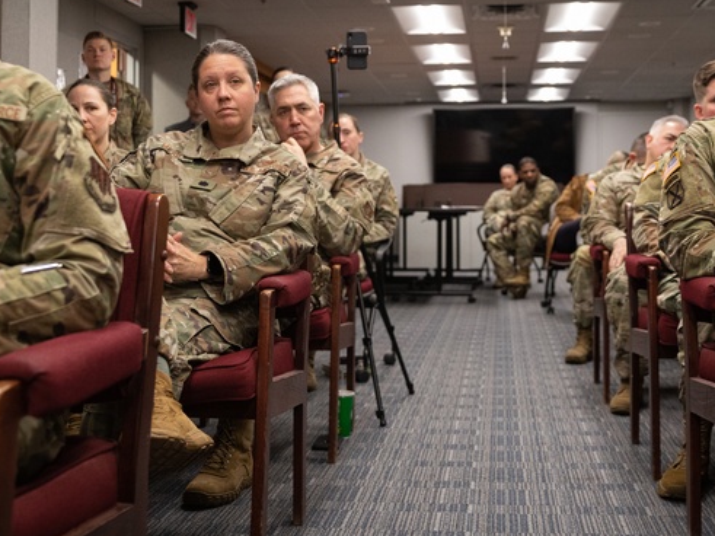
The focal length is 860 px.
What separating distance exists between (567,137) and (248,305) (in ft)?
45.6

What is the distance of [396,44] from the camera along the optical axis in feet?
32.8

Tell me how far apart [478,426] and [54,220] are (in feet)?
8.25

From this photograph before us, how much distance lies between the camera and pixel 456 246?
32.0ft

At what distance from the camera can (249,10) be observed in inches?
331

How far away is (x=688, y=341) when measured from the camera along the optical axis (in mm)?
2044

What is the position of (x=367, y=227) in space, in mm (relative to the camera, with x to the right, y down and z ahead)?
(52, -196, 4097)

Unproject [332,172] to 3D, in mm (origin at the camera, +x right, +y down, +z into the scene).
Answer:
(-116, -461, 4088)

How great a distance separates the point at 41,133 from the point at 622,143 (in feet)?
50.7

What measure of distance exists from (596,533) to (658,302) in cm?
74

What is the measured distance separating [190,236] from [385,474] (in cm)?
103

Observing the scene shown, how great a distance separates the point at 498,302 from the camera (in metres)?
8.11

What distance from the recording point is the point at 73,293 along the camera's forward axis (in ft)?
3.96

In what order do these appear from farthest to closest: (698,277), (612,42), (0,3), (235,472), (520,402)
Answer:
(612,42) → (0,3) → (520,402) → (235,472) → (698,277)

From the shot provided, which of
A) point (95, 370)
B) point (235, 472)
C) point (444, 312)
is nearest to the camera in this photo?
point (95, 370)

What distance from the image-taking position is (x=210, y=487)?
2543 millimetres

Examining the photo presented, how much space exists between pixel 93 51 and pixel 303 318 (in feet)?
12.3

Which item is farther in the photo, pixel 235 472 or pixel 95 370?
pixel 235 472

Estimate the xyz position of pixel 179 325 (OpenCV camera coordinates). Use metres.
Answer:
(-0.43, 0.14, 2.13)

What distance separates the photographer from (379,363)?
5.01 m

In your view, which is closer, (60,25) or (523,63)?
(60,25)

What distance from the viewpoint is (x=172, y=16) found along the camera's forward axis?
8.66m

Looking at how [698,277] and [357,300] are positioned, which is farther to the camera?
[357,300]
